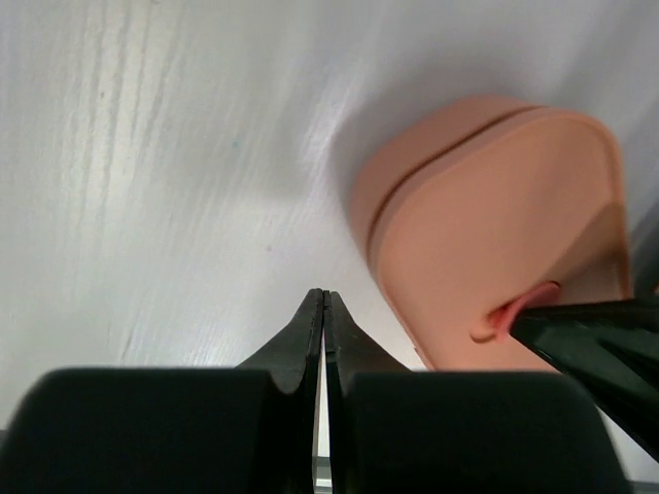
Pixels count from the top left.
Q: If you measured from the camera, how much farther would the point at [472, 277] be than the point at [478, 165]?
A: 2.9 cm
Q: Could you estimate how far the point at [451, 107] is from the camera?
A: 17.5 cm
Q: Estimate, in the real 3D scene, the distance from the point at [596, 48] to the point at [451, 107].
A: 7.5 cm
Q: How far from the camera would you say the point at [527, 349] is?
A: 20.0 cm
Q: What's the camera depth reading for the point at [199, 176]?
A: 17.5 cm
